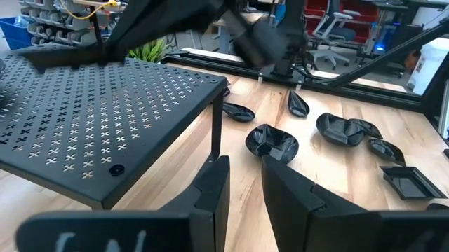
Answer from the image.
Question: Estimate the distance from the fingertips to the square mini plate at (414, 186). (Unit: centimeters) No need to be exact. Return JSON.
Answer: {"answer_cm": 36}

